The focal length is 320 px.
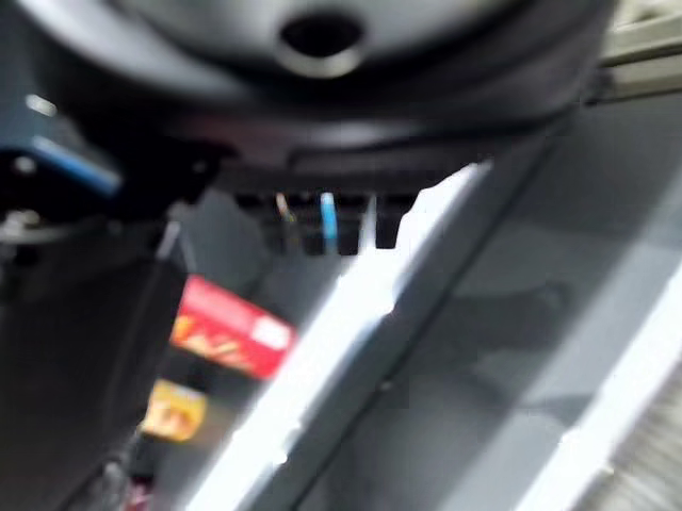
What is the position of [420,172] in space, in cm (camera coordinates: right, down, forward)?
(1.6, -1.9, 6.5)

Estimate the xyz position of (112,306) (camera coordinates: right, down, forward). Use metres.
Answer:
(-0.046, 0.008, 0.065)

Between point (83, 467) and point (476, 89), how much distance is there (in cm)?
10.5

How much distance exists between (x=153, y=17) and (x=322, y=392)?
0.281 metres

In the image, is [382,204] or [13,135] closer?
[13,135]

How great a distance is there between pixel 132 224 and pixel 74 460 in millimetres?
51

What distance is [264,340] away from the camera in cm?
31.4

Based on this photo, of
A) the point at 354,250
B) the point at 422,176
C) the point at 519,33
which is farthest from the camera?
the point at 354,250

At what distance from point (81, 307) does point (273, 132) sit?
48 mm

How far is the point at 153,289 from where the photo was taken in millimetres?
73

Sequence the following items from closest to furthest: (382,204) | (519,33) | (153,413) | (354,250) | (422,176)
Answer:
(519,33), (422,176), (382,204), (354,250), (153,413)

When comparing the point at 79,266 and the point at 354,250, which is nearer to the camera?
the point at 79,266

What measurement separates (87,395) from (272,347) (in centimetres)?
25.7

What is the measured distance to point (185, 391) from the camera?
427 millimetres

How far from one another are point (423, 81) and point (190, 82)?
0.033m

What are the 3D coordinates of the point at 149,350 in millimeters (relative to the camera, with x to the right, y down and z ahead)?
(-46, 21, 78)

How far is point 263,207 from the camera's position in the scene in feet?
0.338

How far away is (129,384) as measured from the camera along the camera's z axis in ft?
0.246

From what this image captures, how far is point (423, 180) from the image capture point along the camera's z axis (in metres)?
0.069

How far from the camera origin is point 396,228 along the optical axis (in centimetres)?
11.6

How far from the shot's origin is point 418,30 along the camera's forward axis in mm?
41

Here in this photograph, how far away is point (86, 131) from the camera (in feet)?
0.173

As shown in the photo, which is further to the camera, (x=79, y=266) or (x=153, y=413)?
(x=153, y=413)
